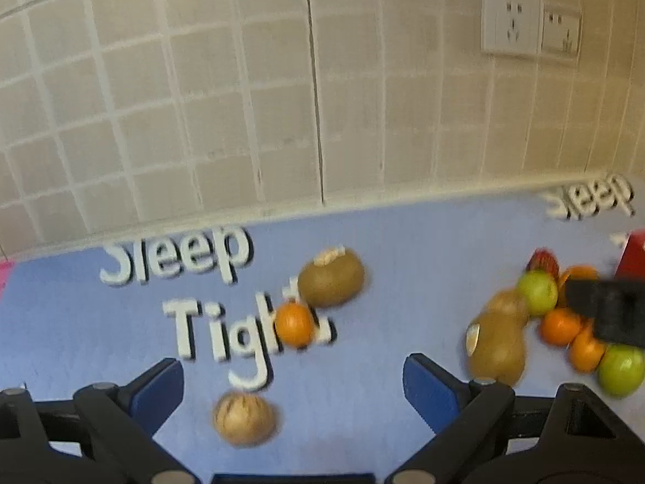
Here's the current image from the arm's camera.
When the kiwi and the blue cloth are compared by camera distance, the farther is the blue cloth.
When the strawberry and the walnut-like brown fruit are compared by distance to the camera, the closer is the walnut-like brown fruit.
